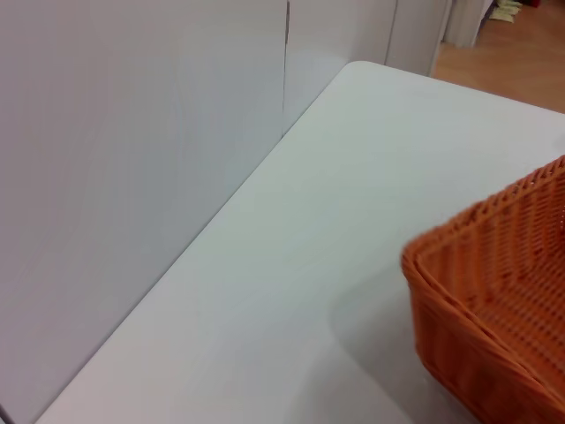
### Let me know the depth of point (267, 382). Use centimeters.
41.8 cm.

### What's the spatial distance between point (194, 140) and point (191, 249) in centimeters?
11.1 cm.

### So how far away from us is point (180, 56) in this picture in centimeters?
40.1 cm.

